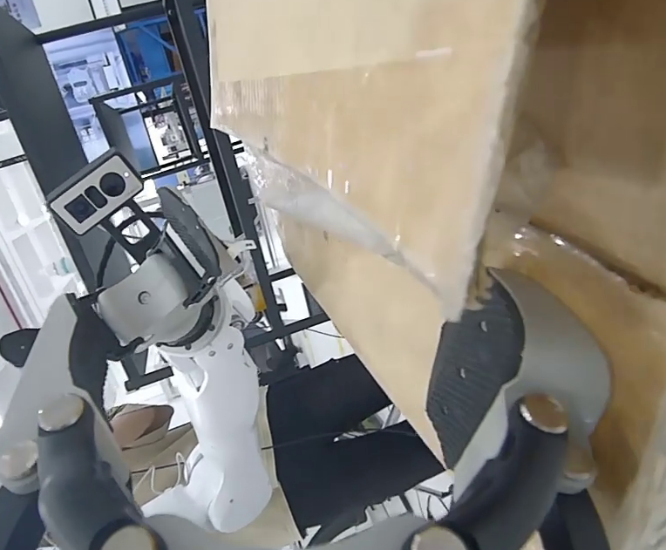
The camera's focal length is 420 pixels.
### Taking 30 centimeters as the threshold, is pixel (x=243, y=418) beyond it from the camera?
Yes.

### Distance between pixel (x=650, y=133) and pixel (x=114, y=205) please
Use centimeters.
About 31.2 centimeters.

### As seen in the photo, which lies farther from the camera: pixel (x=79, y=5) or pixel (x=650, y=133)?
Pixel (x=79, y=5).

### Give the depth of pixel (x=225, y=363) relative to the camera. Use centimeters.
About 41.9 centimeters.

